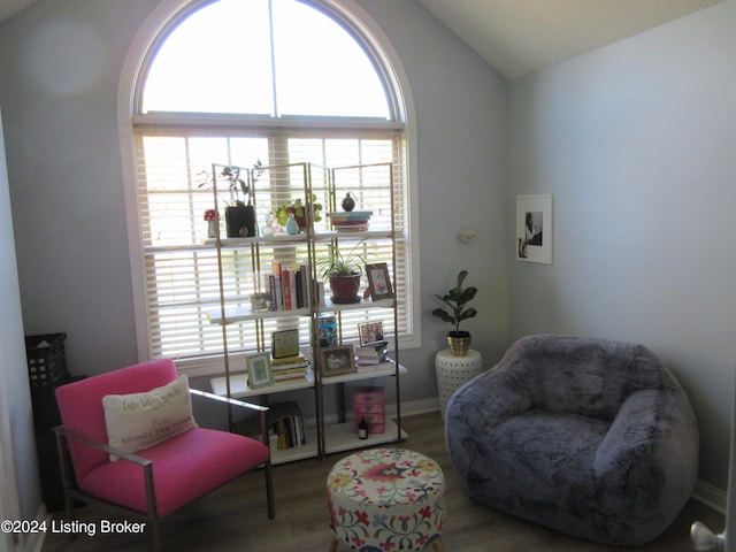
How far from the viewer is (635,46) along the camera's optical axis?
298 centimetres

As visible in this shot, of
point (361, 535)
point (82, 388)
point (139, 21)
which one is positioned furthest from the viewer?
point (139, 21)

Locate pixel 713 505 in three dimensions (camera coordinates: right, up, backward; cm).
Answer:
(177, -118, -272)

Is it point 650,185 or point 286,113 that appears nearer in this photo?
point 650,185

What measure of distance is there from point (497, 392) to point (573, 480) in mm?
684

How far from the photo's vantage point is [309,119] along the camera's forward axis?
3.64 m

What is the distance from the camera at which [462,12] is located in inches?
141

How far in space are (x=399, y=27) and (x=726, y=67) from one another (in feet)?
6.79

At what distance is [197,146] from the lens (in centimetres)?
344

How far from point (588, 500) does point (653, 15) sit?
2.45 m

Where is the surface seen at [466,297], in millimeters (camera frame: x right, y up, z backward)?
(720, -156, -3885)

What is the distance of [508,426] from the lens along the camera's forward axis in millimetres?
2814

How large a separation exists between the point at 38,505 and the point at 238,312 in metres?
1.41

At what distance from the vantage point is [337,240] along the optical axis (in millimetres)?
3711

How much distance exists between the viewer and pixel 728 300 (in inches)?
102

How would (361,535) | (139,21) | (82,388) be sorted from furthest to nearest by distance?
(139,21) > (82,388) > (361,535)

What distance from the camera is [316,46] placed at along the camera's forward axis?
3682mm

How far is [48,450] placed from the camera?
278 cm

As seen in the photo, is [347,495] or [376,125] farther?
[376,125]

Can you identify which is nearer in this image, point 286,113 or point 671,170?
point 671,170

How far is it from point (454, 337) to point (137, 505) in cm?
235

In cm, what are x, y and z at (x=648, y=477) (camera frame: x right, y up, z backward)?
(119, -86, -226)

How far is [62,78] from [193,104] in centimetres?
74
